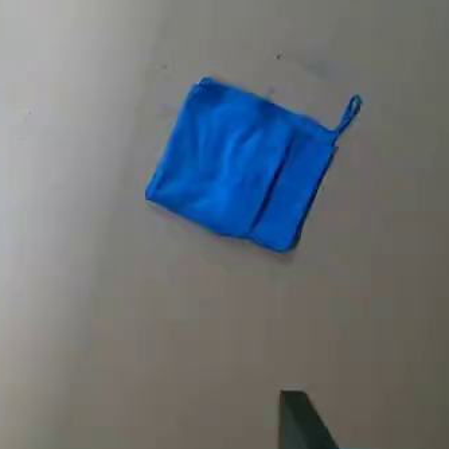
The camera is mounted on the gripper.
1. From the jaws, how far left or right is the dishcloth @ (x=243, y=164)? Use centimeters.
Right 10.0 centimeters
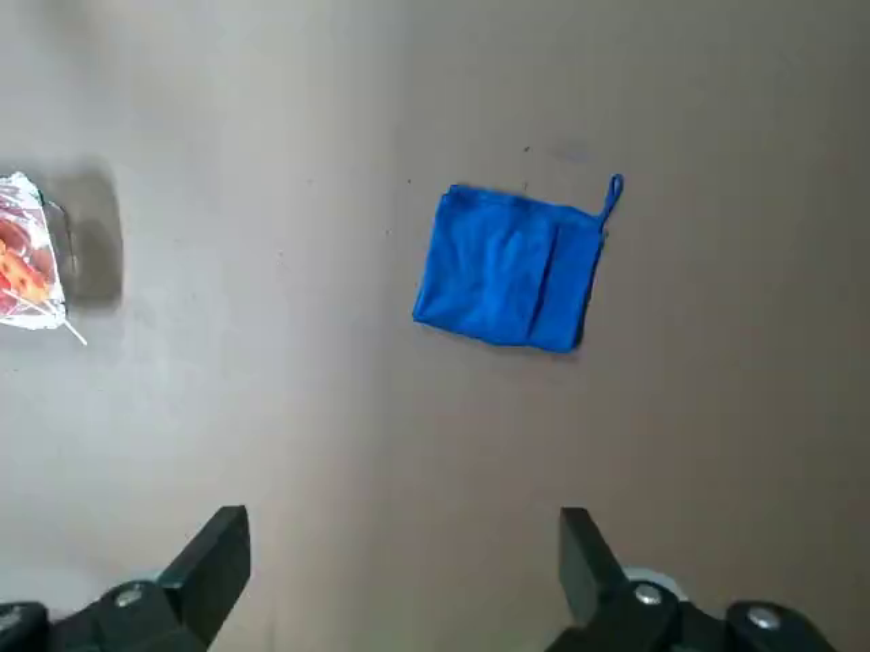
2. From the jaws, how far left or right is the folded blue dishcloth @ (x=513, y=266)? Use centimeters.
Right 8.5 centimeters
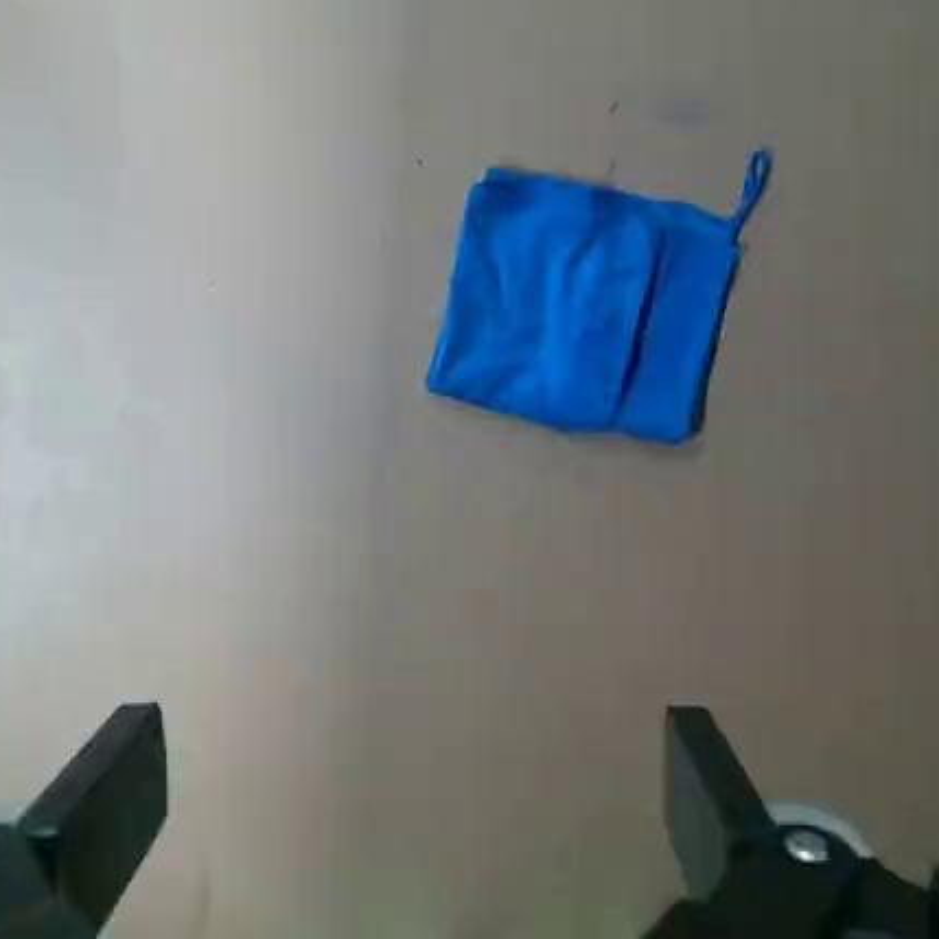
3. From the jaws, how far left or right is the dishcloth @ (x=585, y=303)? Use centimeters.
Right 8.1 centimeters
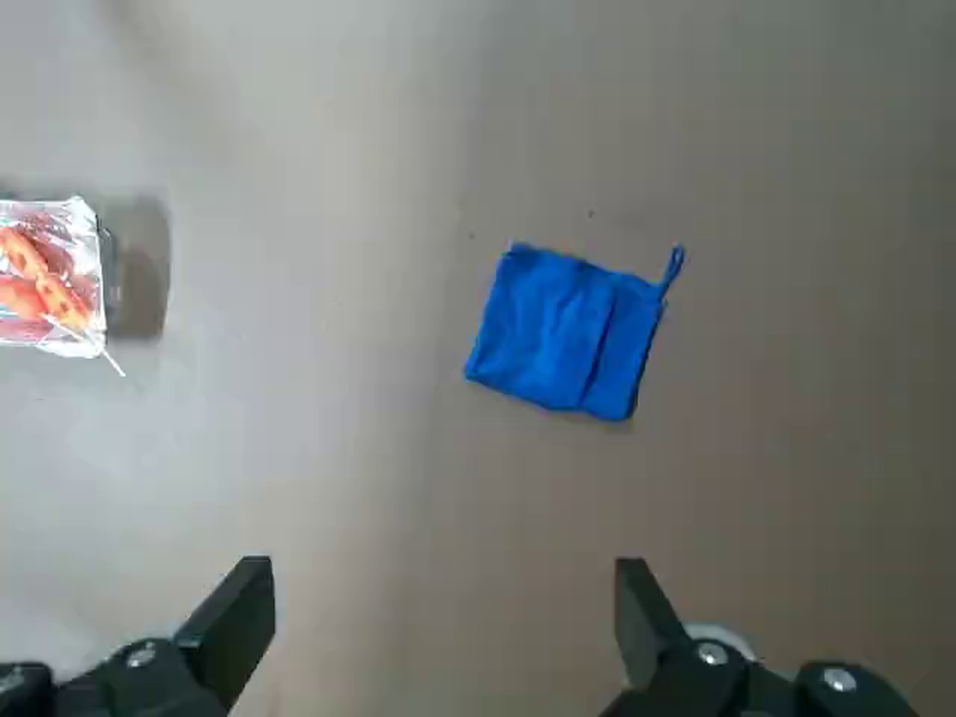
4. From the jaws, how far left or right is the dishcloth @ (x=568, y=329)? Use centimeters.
Right 9.6 centimeters
